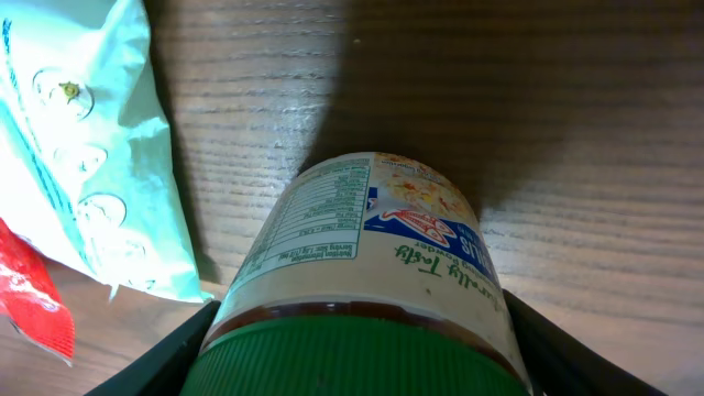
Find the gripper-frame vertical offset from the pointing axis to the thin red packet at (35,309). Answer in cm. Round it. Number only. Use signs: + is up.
-3

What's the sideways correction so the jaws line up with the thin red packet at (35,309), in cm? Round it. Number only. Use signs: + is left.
13

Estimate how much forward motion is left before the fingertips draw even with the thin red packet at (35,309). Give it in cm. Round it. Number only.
4

